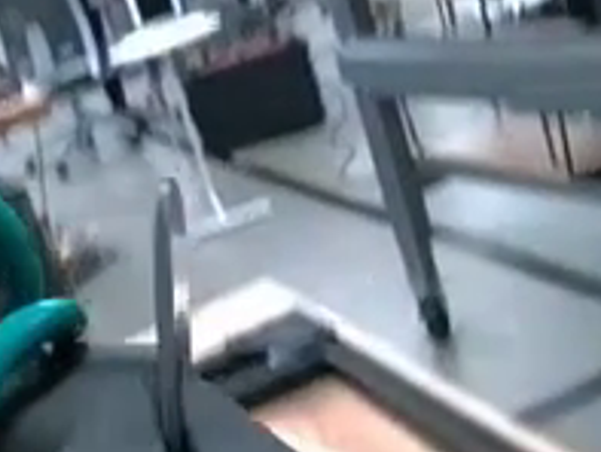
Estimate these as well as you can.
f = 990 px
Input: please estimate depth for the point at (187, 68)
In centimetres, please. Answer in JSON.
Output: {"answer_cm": 397.9}
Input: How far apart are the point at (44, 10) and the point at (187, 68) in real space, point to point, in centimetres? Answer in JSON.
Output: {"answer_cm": 74.5}
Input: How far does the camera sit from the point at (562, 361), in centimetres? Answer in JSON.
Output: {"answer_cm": 211.2}
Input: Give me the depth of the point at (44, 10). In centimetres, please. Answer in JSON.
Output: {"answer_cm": 338.9}
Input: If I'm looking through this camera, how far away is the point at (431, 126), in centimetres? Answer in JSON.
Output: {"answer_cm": 239.1}
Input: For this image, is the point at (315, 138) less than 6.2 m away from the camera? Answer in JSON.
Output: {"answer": true}
